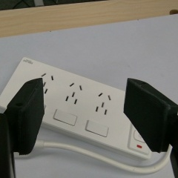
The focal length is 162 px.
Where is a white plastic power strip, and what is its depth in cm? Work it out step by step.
Position in the image: (72, 111)
Endpoints: (71, 135), (90, 79)
Size in pixels = sqrt((90 - 71)**2 + (135 - 79)**2) = 59 px
Real size ~ 8.6 cm
Depth = focal length * real size / size in pixels = 162 * 8.6 / 59 = 23.6 cm
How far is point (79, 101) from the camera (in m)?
0.224
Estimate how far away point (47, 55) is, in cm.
28.2
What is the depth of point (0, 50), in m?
0.274
